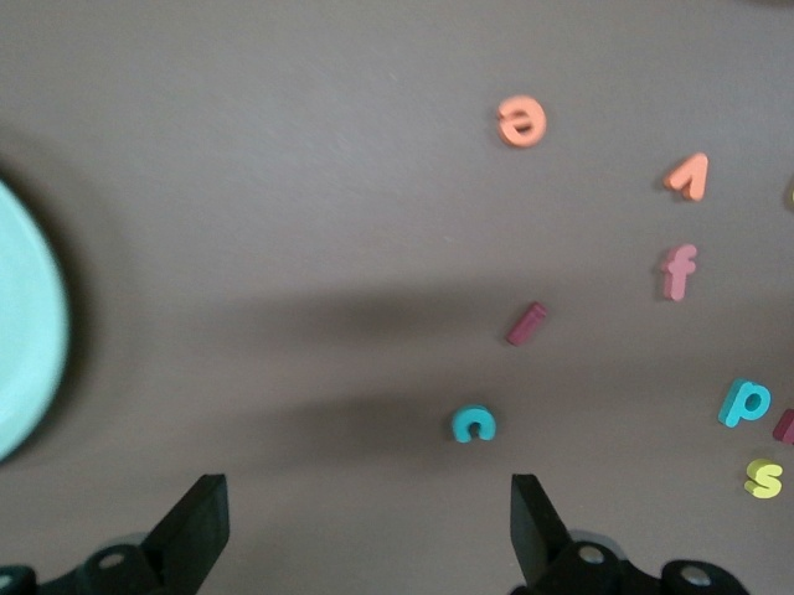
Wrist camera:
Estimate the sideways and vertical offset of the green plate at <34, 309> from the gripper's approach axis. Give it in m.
The in-plane displacement from the gripper axis to the green plate at <34, 309> amounts to 0.181 meters to the left and 0.051 meters up.
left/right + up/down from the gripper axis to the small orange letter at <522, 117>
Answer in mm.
You'd move 77 millimeters to the right and 155 millimeters up.
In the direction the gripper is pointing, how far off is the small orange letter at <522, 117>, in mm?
Roughly 111 millimeters ahead of the tips.
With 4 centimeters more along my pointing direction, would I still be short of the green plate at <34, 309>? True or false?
True.
